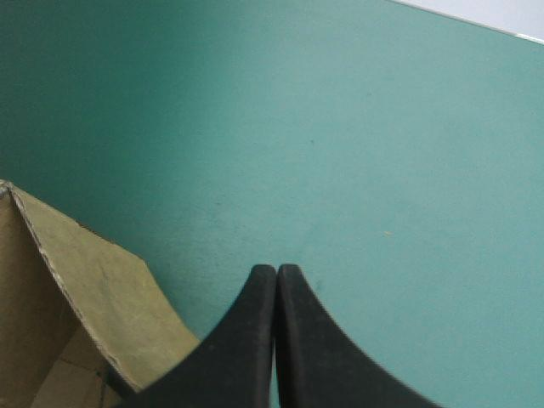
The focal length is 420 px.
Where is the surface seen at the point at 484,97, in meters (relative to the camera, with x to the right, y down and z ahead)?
(0.246, -0.101, 0.490)

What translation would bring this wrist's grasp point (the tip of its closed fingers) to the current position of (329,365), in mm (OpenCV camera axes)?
(9, -1, -51)

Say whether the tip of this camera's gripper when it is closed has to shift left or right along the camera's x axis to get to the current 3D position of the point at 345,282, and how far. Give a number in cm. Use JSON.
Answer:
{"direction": "right", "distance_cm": 6.9}

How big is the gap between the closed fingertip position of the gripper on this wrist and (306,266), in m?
0.28

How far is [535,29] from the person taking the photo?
0.53 metres

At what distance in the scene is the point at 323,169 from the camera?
17.07 inches

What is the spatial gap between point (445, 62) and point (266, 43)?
0.700 ft

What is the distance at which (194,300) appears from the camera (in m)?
0.38

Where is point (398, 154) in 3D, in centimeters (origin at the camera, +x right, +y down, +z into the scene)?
(13.6, -3.2, 45.0)

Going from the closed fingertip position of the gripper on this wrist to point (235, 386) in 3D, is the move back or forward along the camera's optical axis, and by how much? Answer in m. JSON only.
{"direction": "back", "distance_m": 0.058}

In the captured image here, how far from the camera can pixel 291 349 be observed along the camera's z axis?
0.257 feet

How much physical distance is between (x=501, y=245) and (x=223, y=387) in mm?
435

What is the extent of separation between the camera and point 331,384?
65 millimetres

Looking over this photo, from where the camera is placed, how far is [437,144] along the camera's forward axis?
18.11 inches

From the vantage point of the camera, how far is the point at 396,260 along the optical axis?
40.9 cm

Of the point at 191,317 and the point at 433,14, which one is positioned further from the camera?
the point at 433,14

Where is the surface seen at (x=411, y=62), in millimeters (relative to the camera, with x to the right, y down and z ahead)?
(165, -143, 495)

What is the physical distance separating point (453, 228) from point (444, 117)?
128 mm

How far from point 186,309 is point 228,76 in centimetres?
24.4

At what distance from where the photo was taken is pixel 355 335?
0.38m

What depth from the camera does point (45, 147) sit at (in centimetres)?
40.1

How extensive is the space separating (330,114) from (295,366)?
40.4cm

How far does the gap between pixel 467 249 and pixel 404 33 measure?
0.26 meters
